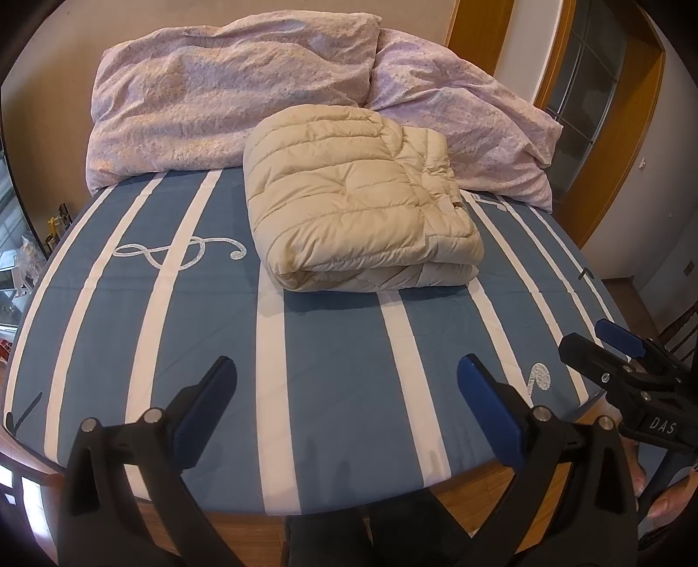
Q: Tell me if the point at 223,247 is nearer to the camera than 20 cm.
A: Nope
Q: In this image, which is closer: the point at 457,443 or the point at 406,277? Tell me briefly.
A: The point at 457,443, it seems.
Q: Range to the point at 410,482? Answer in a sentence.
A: The point at 410,482 sits about 18 cm away.
